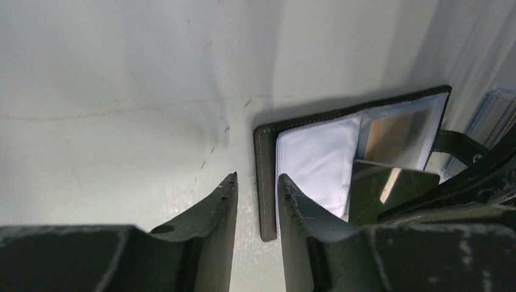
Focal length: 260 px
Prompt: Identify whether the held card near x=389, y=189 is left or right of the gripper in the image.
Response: right

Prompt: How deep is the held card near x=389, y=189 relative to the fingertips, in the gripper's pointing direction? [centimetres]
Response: 1.8

